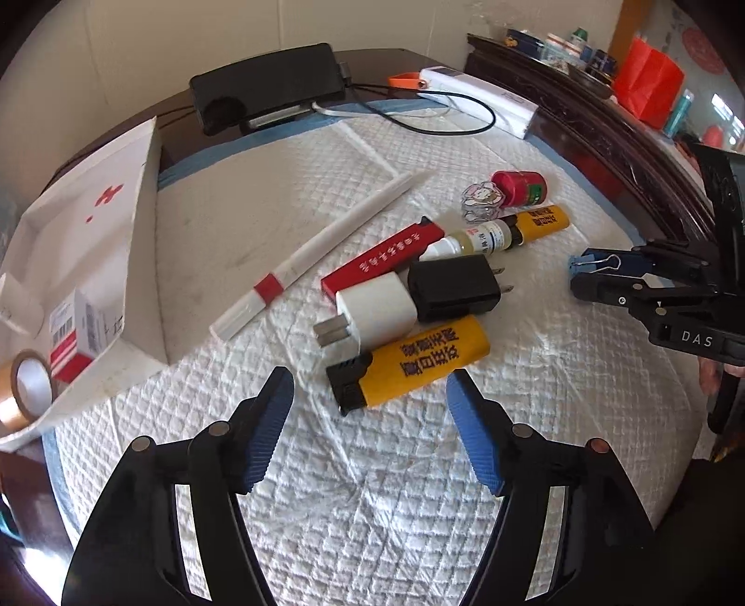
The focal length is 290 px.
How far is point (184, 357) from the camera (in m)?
0.129
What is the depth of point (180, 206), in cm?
18.2
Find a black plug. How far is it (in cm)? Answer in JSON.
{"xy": [454, 288], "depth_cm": 13.1}
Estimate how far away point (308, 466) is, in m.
0.109
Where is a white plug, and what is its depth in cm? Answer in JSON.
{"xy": [372, 317], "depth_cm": 11.7}
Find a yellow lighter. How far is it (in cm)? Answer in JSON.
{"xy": [410, 361], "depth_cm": 12.3}
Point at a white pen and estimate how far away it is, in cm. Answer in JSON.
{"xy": [316, 254], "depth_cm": 15.6}
